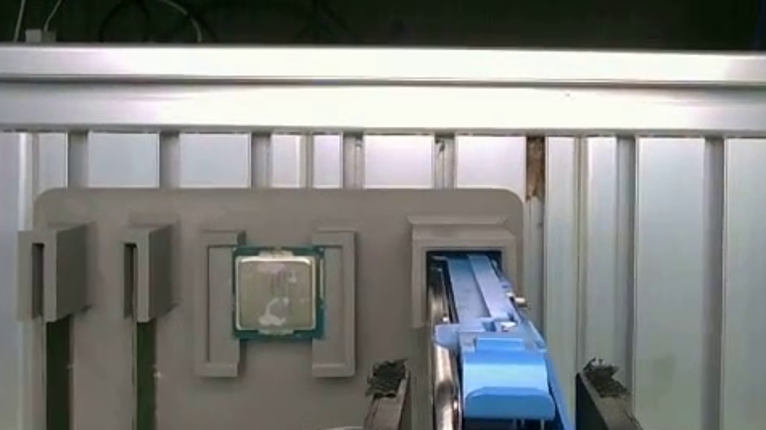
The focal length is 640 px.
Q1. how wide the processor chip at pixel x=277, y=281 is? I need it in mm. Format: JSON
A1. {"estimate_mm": 35}

